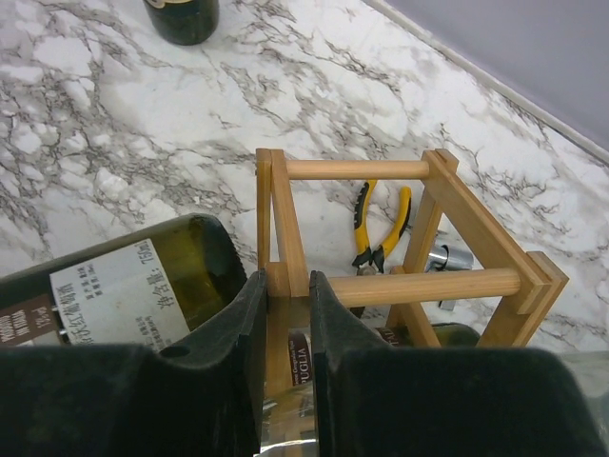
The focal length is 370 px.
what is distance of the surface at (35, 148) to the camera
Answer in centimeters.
36.4 cm.
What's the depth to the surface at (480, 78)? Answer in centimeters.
45.1 cm.
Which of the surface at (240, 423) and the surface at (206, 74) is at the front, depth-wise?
The surface at (240, 423).
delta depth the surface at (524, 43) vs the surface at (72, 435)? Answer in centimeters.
37.7 cm.
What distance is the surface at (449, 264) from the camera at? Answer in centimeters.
38.5 cm.
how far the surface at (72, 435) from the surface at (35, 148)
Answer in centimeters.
42.9 cm.
